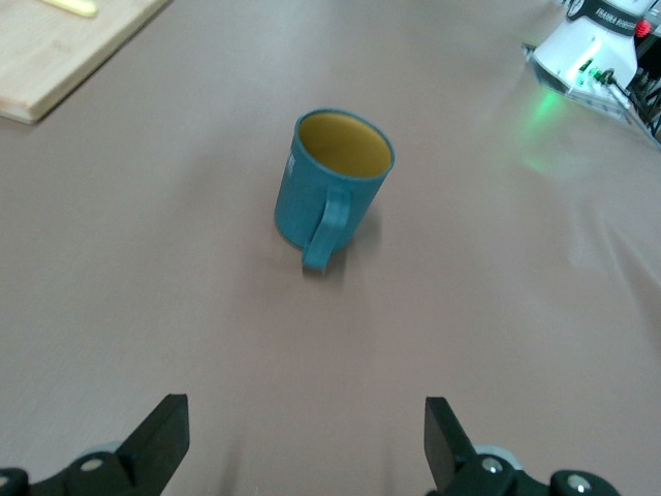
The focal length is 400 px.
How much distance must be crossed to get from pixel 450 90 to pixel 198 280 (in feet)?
1.72

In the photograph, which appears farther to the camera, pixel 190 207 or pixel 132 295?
pixel 190 207

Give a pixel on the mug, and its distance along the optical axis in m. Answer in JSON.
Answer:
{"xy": [331, 191], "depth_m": 0.287}

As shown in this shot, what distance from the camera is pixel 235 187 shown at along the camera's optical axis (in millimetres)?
370

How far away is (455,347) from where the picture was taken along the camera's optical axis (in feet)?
1.11

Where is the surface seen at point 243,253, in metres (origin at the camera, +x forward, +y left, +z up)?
(0.330, 0.074, -0.001)

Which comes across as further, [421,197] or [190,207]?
[421,197]

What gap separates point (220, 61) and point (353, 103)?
0.567 feet

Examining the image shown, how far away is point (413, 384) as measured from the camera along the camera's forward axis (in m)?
0.31

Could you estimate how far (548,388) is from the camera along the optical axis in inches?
13.49

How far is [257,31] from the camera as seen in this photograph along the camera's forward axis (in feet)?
1.84

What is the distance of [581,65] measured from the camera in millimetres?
773

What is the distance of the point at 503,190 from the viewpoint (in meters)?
0.51

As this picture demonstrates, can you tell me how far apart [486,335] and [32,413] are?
335 millimetres

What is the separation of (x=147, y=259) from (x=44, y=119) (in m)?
0.17

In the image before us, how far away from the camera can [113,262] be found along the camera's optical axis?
11.38 inches

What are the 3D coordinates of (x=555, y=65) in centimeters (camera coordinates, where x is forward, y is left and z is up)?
(80.5, -44.9, 37.9)

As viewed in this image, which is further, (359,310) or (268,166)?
(268,166)
